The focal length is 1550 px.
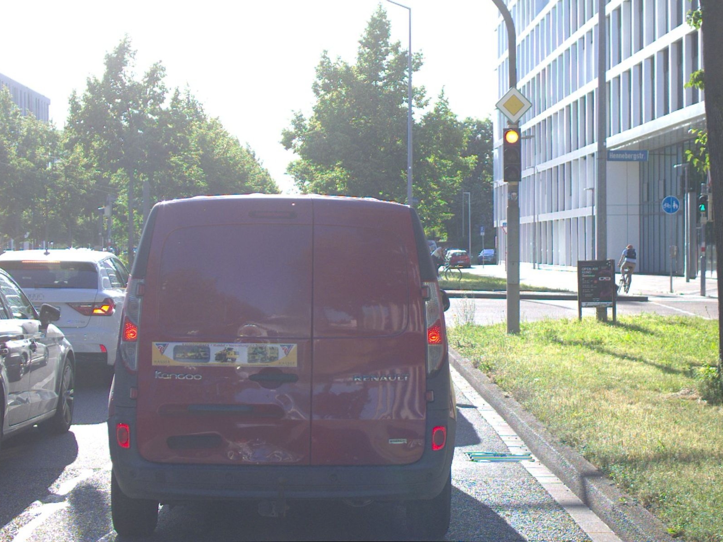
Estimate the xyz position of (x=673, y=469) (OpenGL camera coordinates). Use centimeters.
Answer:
(194, -123, -962)

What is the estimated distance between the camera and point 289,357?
747 cm

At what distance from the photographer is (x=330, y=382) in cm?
746

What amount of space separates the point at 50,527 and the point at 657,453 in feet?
13.5

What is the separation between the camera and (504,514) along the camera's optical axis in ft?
29.9

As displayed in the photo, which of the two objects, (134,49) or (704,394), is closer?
(704,394)

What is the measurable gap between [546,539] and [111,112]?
60.4 metres

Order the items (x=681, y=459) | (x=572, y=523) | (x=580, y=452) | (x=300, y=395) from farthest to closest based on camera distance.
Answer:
1. (x=580, y=452)
2. (x=681, y=459)
3. (x=572, y=523)
4. (x=300, y=395)

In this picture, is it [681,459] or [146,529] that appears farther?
[681,459]

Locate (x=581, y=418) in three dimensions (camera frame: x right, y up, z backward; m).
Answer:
(1.76, -1.18, -12.45)

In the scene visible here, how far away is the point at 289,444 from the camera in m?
7.47

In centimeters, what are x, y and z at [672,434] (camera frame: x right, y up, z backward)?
(229, -119, -1139)

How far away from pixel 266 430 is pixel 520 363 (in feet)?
34.2

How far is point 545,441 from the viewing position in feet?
38.9

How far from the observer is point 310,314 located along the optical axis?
299 inches

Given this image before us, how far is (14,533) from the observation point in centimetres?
809

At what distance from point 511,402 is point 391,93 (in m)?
53.2

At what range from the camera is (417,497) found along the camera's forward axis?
292 inches

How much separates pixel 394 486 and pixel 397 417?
0.33 meters

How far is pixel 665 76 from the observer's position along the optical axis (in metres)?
70.3

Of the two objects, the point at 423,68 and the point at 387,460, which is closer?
the point at 387,460

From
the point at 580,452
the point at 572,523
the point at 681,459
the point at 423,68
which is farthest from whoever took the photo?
the point at 423,68

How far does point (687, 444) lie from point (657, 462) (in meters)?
0.80
